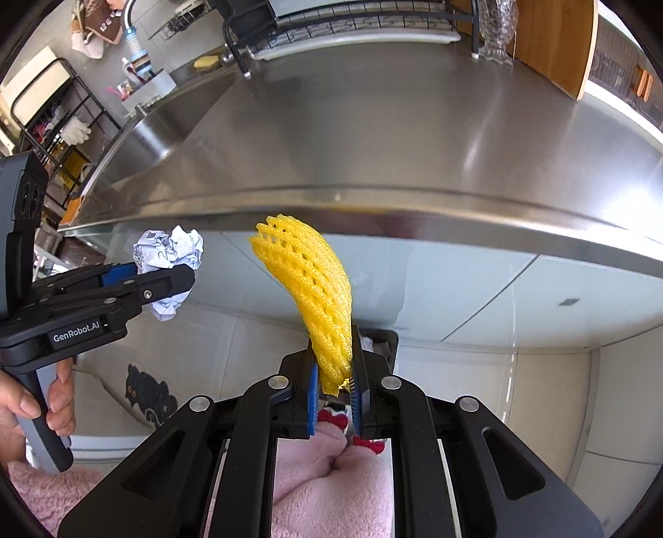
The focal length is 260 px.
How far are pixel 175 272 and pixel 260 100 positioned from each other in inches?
10.95

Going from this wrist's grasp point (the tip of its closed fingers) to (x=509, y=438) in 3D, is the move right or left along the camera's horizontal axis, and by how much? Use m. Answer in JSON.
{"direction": "right", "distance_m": 0.047}

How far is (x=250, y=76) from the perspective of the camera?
352 mm

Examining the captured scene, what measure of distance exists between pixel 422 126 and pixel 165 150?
0.928m

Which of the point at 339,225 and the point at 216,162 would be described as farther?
the point at 216,162

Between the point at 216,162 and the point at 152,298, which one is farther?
the point at 216,162

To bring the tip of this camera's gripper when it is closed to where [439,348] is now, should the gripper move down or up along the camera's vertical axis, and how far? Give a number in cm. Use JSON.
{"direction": "down", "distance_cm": 24.5}

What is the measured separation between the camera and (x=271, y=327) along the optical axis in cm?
102.8

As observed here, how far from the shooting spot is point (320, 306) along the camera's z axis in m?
0.093

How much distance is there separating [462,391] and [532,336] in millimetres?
341

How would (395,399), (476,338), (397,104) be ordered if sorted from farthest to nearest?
(476,338), (397,104), (395,399)

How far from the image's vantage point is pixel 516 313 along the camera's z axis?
1.259ft

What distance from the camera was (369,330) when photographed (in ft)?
2.097

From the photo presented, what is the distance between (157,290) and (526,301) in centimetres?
46.4

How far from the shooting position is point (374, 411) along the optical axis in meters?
0.066

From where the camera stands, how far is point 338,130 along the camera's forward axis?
215 millimetres

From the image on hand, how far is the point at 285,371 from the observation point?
0.278 feet

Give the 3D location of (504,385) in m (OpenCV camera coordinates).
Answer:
(0.654, 0.427, 0.723)

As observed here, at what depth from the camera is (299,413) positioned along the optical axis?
0.216ft

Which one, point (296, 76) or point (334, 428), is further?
point (334, 428)

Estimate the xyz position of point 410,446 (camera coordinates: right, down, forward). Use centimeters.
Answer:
(1.9, 4.1, 4.8)

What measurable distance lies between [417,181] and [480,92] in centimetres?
18.6

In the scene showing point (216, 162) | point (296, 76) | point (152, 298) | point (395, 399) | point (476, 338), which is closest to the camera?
point (395, 399)

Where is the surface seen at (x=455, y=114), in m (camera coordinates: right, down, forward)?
(0.123, -0.155, 0.194)

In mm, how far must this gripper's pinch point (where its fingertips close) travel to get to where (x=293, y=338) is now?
901

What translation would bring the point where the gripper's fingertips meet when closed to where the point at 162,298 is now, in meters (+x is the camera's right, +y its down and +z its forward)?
(-0.110, -0.019, 0.009)

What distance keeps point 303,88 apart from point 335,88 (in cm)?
5.0
